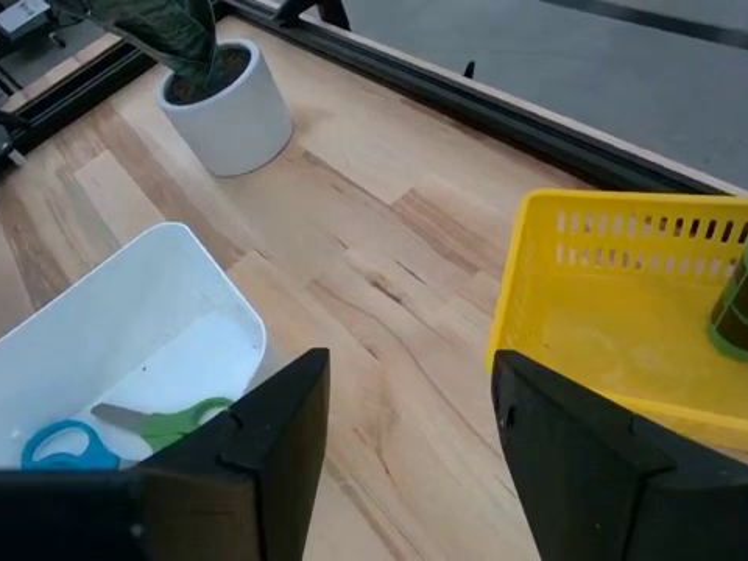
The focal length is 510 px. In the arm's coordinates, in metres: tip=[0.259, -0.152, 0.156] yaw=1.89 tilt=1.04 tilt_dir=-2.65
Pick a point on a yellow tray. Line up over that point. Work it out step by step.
Yellow tray: pixel (599, 337)
Spot straight below the gripper: (486, 533)
Offset right in the picture ~ 0.074 m
Offset up in the picture ~ 0.093 m
Picture right, in the arm's axes = (cos(yaw), sin(yaw)) = (cos(1.89), sin(1.89)) = (-0.314, 0.949)
Picture up, in the arm's axes = (-sin(yaw), cos(yaw)) = (-0.949, -0.314)
Move = offset right * picture right + offset up * picture up = 0.074 * (-0.314, 0.949) + 0.093 * (-0.949, -0.314) = (-0.111, 0.041) m
Goal = tip + move = (0.259, -0.152) + (-0.111, 0.041) = (0.148, -0.111) m
Length of the move = sqrt((-0.111)**2 + 0.041**2) = 0.118 m
Lined up to begin with (within 0.02 m)? 0.118 >= 0.02, so no
